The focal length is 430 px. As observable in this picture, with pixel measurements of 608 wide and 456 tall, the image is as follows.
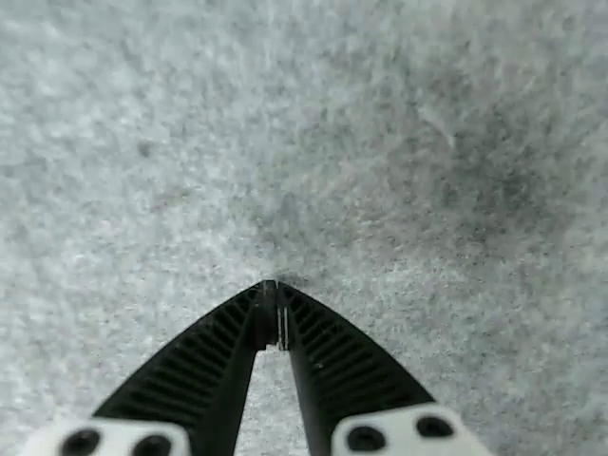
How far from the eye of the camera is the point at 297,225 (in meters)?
0.118

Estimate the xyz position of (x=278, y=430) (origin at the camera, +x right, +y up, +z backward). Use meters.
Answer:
(-0.005, -0.075, -0.158)

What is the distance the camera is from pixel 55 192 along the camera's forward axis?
11.2 centimetres

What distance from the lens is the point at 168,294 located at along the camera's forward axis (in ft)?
0.420

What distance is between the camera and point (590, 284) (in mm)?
129

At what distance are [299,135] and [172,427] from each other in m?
0.068

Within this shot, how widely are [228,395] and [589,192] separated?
0.105m

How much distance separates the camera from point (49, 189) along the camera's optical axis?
111mm

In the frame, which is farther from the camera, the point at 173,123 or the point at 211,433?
the point at 173,123

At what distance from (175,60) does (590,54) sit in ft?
0.309

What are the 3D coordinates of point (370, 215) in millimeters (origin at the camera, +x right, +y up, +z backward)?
(21, 2, -117)

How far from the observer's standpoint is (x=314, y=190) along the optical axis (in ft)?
0.370

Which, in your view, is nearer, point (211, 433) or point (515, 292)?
point (211, 433)

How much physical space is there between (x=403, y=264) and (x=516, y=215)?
0.033m

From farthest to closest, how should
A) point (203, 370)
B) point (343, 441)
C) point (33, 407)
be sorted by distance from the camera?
1. point (33, 407)
2. point (203, 370)
3. point (343, 441)

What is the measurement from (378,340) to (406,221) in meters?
0.043

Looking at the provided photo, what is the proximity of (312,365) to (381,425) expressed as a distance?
0.023 metres

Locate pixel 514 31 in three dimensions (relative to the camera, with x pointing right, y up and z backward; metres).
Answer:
(0.049, 0.042, -0.096)

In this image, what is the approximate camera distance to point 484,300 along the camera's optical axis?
0.131m

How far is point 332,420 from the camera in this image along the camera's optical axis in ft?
0.265

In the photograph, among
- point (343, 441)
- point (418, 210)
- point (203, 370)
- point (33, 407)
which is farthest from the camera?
point (33, 407)

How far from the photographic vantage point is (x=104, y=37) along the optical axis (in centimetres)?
9.5

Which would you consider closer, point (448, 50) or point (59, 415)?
point (448, 50)
